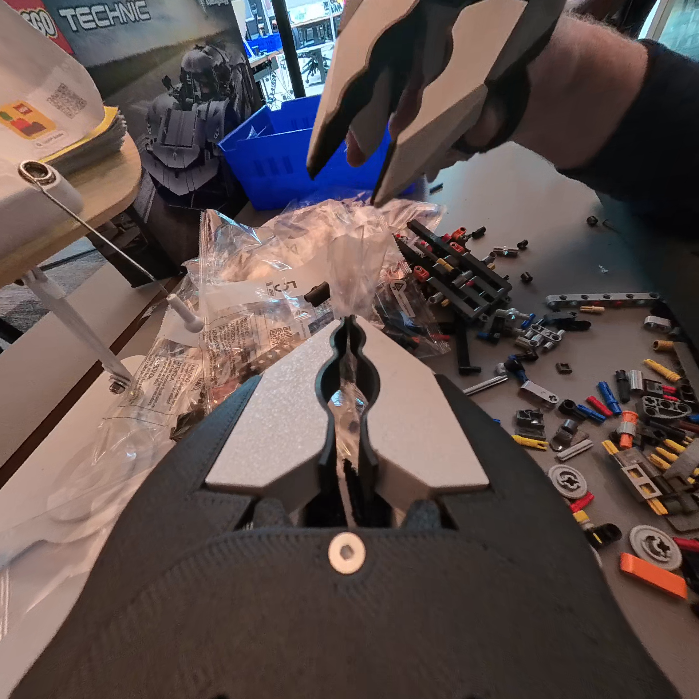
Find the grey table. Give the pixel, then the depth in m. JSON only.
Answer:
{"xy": [529, 226], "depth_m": 0.339}

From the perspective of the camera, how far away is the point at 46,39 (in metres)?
0.140

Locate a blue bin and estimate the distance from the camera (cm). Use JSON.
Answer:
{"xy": [280, 162], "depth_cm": 42.5}

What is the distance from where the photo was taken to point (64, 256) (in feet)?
7.281

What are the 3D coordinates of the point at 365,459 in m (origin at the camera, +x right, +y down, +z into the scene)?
(0.004, 0.028, 0.074)

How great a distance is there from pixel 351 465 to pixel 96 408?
0.247 meters

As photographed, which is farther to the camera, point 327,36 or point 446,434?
point 327,36

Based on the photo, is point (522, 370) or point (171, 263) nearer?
point (522, 370)

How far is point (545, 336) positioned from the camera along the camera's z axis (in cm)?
23.1

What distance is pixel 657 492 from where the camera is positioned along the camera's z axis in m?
0.151

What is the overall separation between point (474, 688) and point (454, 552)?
0.050ft

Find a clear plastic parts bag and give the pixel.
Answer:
[355,272]

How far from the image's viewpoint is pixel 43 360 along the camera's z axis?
336mm

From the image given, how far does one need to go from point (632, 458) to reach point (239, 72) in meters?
0.701

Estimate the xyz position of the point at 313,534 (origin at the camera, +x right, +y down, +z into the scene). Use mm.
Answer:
(-6, 33, 52)

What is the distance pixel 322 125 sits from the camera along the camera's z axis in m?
0.135

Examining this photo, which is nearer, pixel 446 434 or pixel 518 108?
pixel 446 434

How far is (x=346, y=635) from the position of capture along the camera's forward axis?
0.134 feet

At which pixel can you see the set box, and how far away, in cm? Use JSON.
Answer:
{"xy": [170, 94], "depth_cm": 36.8}

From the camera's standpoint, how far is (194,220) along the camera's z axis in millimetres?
421

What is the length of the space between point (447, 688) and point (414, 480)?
0.031 meters
